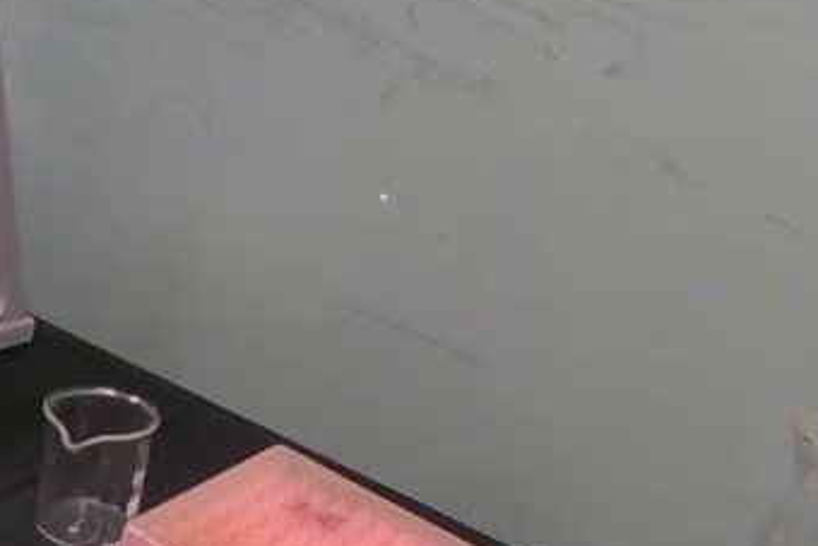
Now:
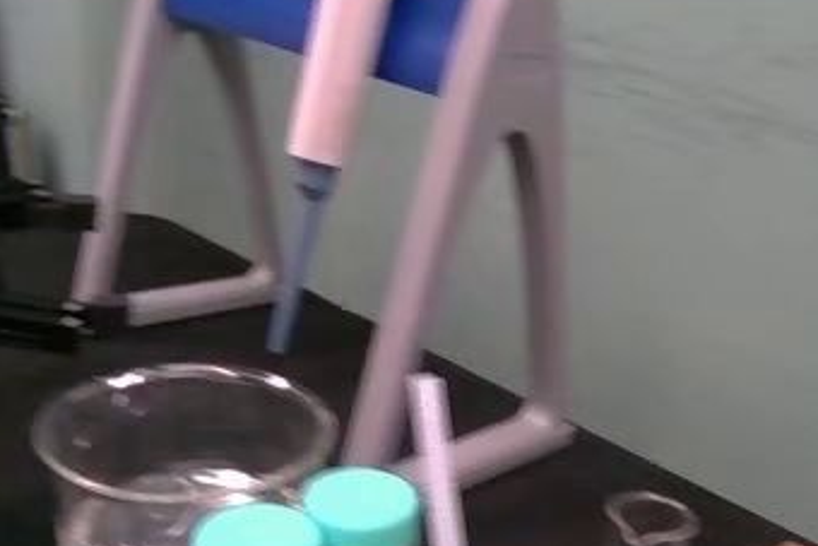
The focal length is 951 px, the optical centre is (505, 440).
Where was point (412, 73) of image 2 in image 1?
out of view
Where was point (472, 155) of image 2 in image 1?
out of view
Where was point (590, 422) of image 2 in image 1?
[105, 342]
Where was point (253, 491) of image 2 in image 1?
out of view
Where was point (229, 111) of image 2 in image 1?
out of view
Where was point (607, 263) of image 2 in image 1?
[120, 153]
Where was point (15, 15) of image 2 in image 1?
out of view
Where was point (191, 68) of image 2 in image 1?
out of view
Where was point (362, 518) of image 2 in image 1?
out of view
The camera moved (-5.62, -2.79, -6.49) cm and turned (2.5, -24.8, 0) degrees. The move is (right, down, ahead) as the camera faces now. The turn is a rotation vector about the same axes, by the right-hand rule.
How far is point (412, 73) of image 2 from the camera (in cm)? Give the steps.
Match in image 1: out of view, so can't triangulate
Depth ≈ 44.8 cm
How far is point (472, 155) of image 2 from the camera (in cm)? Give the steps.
Match in image 1: out of view, so can't triangulate
Depth ≈ 42.6 cm
